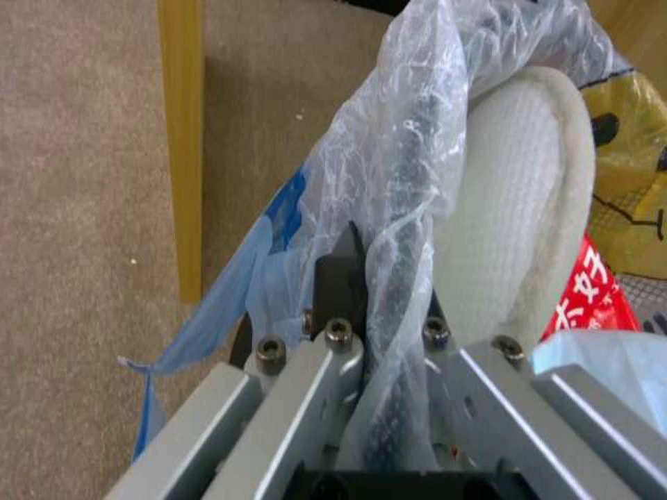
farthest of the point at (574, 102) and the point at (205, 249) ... The point at (205, 249)
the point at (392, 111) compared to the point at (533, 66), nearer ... The point at (392, 111)
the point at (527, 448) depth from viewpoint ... 7 cm
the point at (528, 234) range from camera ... 14 cm
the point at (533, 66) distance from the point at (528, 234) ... 6 cm
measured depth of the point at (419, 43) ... 13 cm
